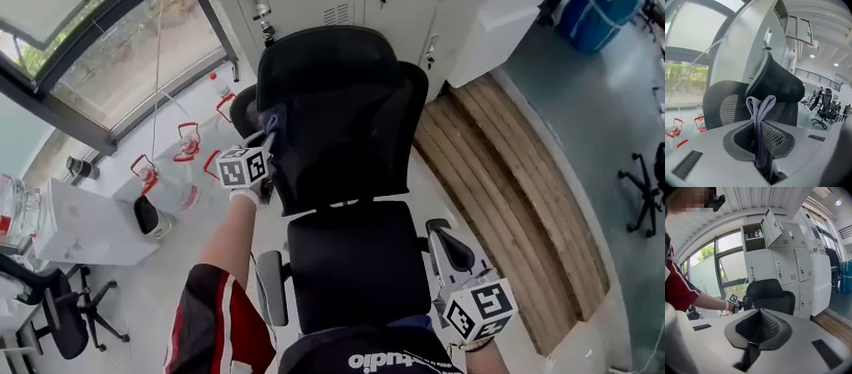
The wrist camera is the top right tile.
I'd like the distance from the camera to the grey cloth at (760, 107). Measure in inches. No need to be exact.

Depth: 4 in.

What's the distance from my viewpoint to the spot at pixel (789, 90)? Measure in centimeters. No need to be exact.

I'd estimate 27 cm.

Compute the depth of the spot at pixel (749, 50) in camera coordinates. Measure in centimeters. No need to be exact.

It's 16 cm away.

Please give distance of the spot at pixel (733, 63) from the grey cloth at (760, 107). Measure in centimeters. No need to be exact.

About 22 cm.

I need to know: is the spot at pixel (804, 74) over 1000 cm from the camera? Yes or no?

No.

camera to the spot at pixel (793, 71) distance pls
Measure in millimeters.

Close to 5634 mm.

